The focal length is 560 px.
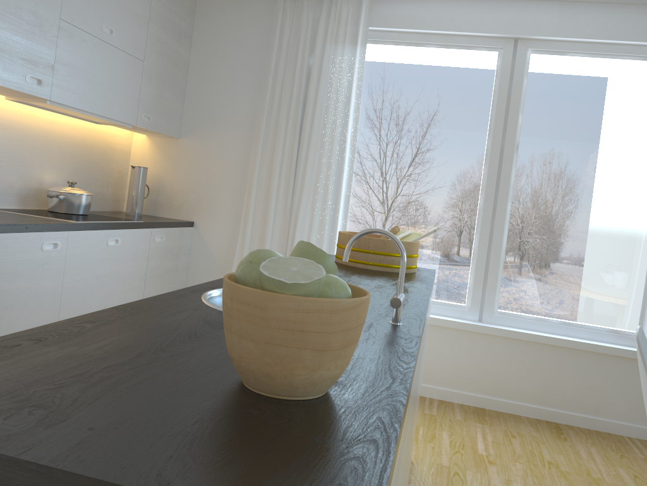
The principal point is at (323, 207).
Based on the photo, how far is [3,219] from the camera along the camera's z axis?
2543 millimetres

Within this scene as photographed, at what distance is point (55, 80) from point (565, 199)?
3138 mm

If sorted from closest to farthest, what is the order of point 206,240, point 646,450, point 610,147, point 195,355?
1. point 195,355
2. point 646,450
3. point 610,147
4. point 206,240

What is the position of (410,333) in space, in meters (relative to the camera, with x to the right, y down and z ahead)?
(0.19, 0.27, 1.22)

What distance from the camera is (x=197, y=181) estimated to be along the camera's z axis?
13.7 feet

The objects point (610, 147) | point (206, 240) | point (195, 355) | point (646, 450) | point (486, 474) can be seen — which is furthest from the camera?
point (206, 240)

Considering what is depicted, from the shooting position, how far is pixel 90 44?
3.08 m

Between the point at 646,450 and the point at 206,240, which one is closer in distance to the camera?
the point at 646,450

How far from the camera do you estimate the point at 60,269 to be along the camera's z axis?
2772mm

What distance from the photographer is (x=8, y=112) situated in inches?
121

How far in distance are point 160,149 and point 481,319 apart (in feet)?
8.67

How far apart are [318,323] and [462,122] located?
3.38m

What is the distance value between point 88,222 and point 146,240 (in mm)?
588

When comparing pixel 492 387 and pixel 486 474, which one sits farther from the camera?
pixel 492 387

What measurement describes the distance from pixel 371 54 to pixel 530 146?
4.17 ft

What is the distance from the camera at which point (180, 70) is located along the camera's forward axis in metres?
4.09

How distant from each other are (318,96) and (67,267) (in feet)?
6.44

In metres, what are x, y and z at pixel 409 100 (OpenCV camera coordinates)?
(0.61, -0.75, 3.93)

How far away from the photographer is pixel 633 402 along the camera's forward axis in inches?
138

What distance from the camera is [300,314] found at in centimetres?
68

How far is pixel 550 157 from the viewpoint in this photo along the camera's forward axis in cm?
372

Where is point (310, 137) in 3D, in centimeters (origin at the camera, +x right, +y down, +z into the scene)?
(-9, -48, 388)

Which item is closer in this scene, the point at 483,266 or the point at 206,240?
the point at 483,266
